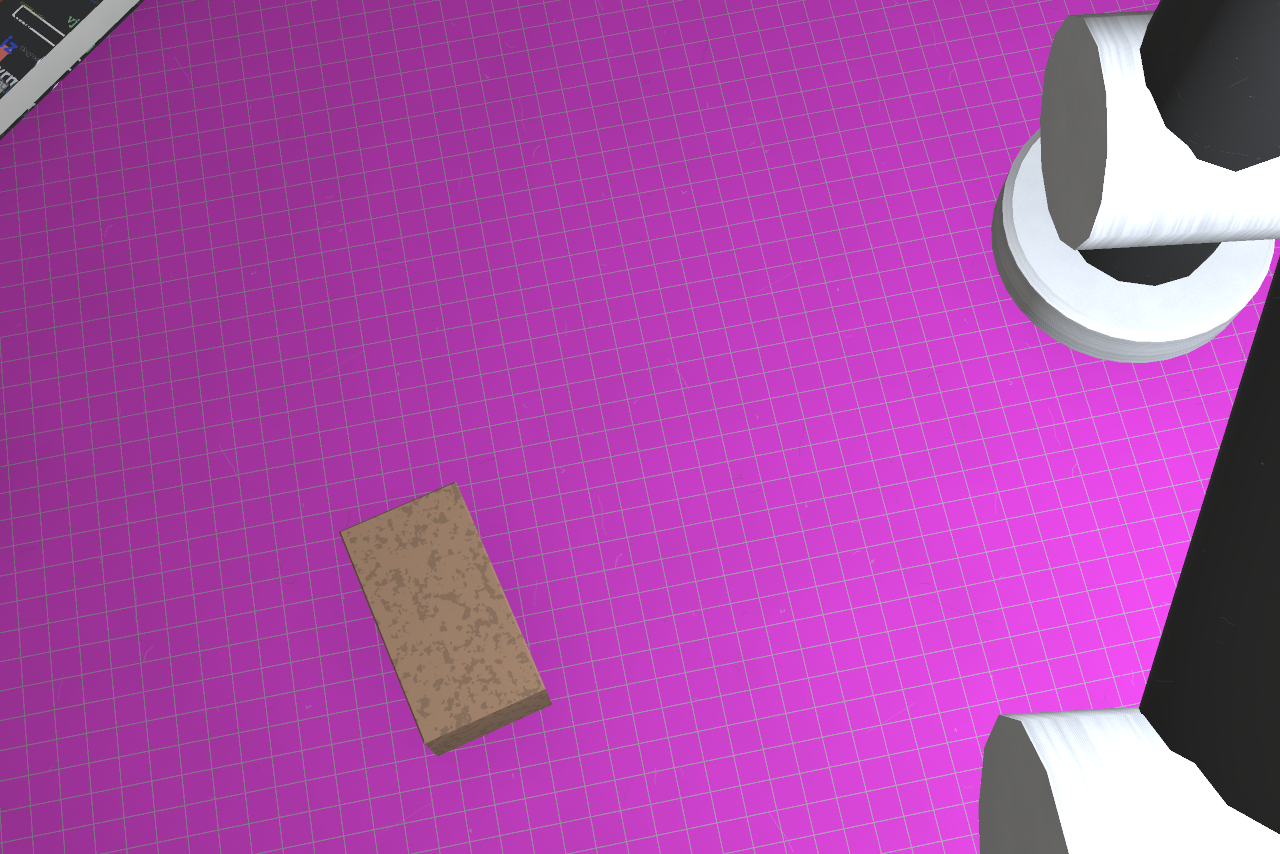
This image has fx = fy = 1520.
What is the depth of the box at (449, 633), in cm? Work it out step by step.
Physical size ≈ 10.8 cm
Edge pixels: (395, 508), (491, 731)
Size in the image = √((491 - 395)² + (731 - 508)²) = 243 px
Depth = focal length · physical size / size in the image = 1520 · 10.8 / 243 = 67.6 cm
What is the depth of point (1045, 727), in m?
0.35
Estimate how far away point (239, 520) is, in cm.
72.7
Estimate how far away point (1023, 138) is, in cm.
78.9
